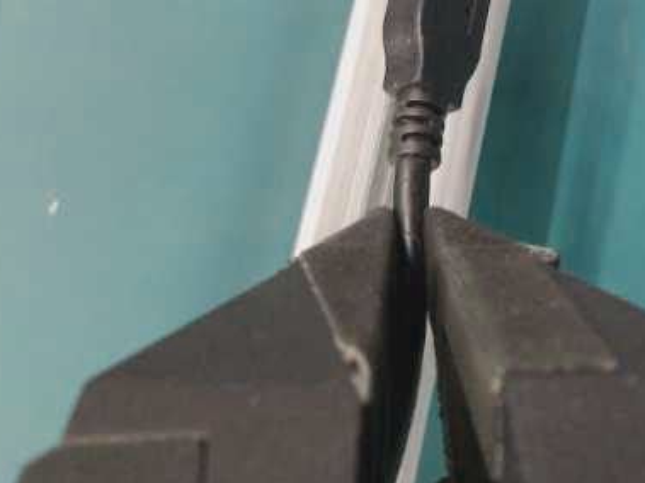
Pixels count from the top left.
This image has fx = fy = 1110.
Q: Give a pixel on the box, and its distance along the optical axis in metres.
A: This photo doesn't show any box.
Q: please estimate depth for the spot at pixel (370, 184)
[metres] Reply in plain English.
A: The spot at pixel (370, 184) is at a depth of 0.202 m.
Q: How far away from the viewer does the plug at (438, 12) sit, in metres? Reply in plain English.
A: Along the camera's viewing axis, the plug at (438, 12) is 0.160 m out.
